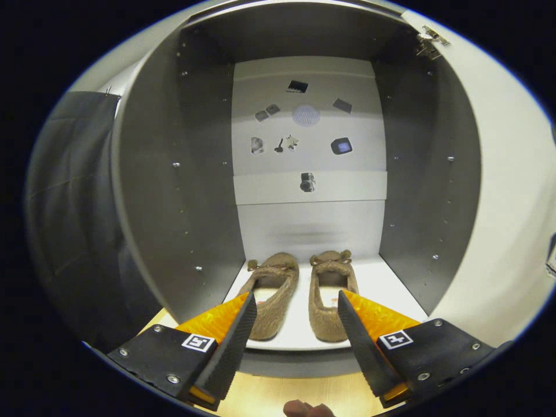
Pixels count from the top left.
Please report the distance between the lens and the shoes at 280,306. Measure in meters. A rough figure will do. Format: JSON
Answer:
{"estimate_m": 0.22}
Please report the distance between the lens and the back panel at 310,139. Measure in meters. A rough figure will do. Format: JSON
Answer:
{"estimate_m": 0.38}
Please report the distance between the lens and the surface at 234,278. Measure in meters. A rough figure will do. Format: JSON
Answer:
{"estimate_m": 0.38}
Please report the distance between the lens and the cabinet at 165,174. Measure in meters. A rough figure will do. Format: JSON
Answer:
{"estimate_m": 0.20}
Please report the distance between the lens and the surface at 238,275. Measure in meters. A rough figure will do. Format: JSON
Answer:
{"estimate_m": 0.39}
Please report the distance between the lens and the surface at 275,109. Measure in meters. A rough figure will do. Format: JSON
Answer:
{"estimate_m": 0.37}
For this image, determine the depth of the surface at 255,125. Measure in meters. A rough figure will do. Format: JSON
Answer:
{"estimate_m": 0.38}
